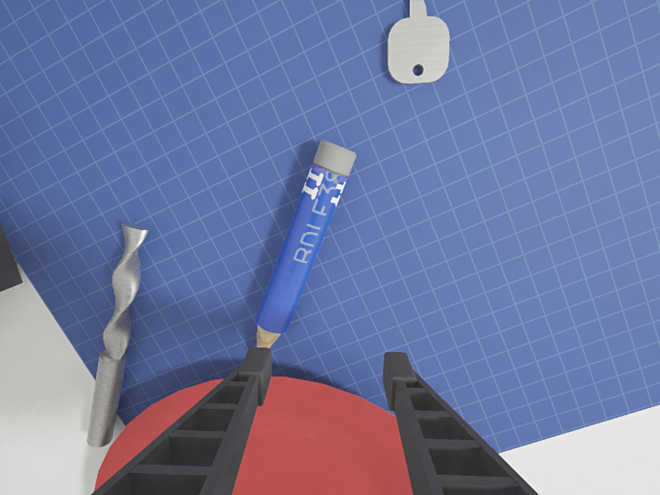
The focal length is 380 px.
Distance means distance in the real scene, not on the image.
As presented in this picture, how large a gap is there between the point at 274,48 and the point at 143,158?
7.0 centimetres

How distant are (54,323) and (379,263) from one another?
15.7 centimetres

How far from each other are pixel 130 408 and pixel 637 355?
23.6 centimetres

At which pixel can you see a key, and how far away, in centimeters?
(418, 47), 13.8 centimeters

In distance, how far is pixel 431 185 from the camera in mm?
153

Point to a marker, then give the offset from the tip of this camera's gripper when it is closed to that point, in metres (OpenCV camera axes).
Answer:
(303, 240), offset (-0.009, -0.039, 0.028)

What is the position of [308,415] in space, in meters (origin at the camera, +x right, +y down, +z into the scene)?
(-0.010, 0.075, 0.171)

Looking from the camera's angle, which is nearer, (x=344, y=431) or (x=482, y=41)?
(x=482, y=41)

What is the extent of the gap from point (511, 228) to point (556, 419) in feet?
0.307

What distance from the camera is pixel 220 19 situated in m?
0.144

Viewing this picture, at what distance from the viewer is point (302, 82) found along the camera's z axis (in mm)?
147

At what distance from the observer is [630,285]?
0.516 ft

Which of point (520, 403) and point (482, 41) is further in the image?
point (520, 403)

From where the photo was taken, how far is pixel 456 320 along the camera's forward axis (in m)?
0.167

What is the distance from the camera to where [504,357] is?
0.556ft

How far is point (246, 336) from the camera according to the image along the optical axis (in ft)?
0.579

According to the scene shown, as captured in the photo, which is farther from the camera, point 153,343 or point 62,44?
point 153,343

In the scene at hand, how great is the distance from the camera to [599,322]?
0.162 meters

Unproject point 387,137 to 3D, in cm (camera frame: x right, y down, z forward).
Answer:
(2.2, -4.3, 15.0)
